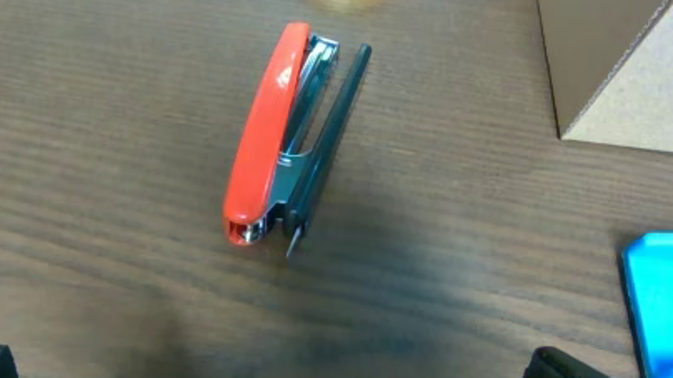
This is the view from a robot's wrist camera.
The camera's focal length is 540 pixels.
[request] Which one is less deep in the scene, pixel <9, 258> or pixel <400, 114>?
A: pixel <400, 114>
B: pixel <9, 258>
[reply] B
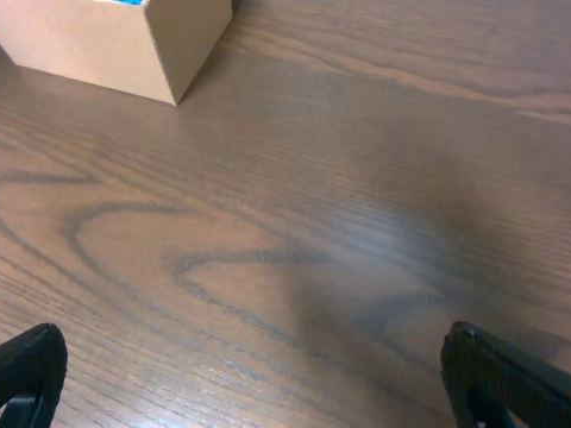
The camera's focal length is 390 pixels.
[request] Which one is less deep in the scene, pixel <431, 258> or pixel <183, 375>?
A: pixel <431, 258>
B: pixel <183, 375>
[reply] B
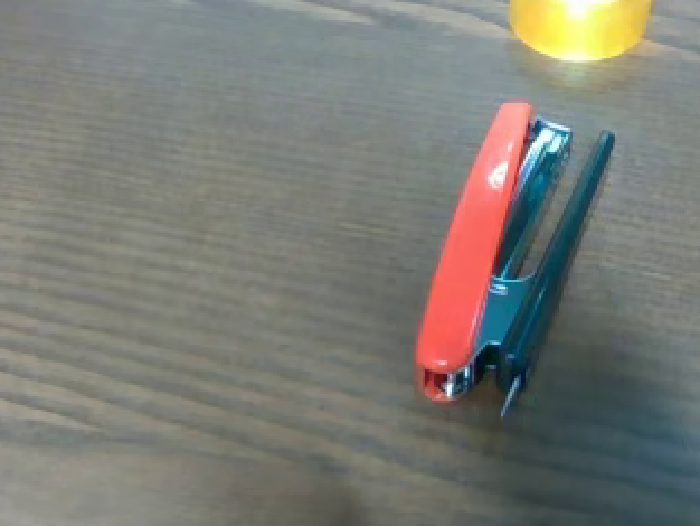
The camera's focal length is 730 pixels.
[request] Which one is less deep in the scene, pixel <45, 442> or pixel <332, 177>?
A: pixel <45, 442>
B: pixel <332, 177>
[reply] A
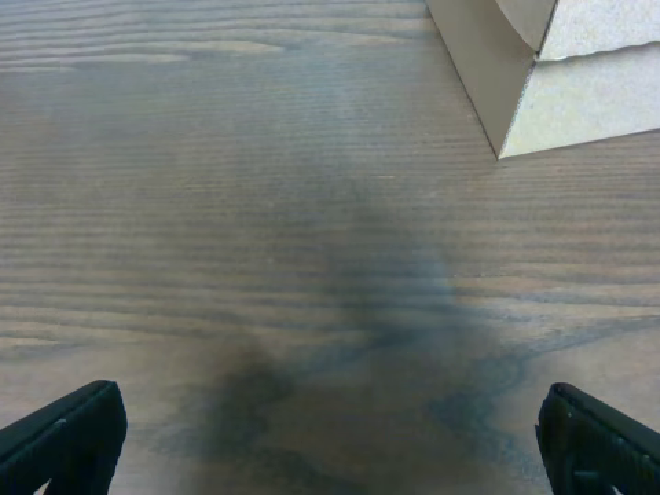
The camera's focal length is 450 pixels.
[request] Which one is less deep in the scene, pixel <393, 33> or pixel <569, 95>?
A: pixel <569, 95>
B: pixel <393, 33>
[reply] A
